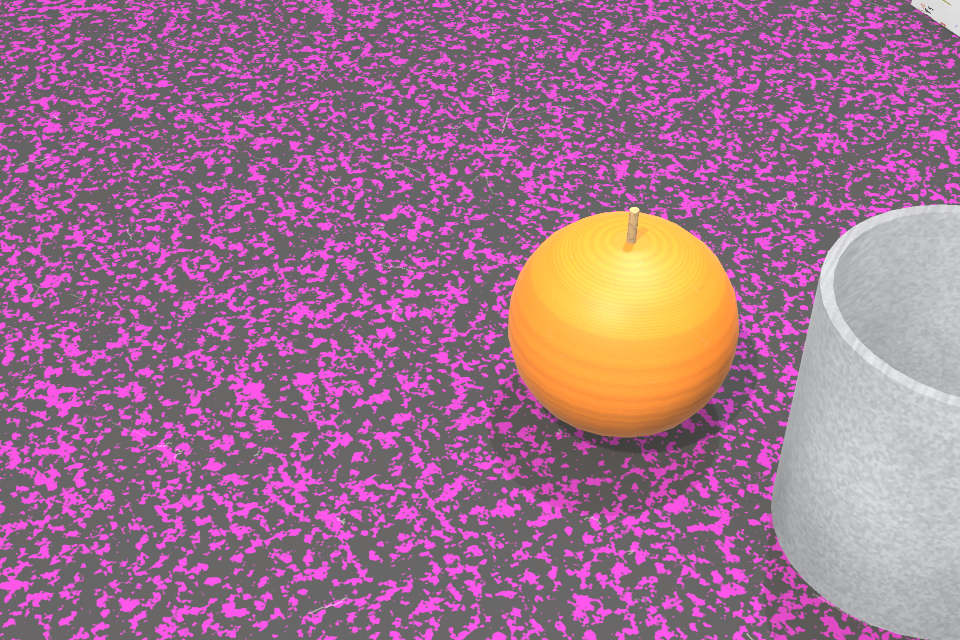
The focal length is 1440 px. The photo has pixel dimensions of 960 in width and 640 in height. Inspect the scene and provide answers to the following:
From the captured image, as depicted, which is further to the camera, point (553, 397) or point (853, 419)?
point (553, 397)

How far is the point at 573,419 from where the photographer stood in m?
0.381

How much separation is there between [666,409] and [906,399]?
0.256 feet

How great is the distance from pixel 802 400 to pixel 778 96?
0.712 ft

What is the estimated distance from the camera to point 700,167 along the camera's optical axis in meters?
0.500

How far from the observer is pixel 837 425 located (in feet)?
1.083

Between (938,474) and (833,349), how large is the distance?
1.39 inches

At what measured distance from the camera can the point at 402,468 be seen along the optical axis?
391 mm

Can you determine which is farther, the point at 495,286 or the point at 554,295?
the point at 495,286

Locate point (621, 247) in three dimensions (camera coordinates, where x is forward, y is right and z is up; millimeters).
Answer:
(372, 37, 19)

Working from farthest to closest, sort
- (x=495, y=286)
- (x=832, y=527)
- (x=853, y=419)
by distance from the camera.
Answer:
1. (x=495, y=286)
2. (x=832, y=527)
3. (x=853, y=419)

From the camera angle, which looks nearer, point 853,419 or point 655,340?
point 853,419

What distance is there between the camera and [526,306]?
0.378 meters

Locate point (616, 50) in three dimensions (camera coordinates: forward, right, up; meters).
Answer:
(0.558, 0.053, 0.105)

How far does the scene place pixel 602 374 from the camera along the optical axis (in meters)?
0.366

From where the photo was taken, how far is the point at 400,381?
1.369ft

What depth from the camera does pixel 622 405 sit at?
0.371m

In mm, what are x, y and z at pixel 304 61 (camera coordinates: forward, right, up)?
(549, -67, 99)

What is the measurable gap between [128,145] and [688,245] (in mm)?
223

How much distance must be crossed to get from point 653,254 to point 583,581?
8.5 centimetres

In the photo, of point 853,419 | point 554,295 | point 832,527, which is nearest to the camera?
point 853,419

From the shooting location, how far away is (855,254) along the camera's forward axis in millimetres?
350

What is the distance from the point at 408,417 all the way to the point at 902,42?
0.281 meters
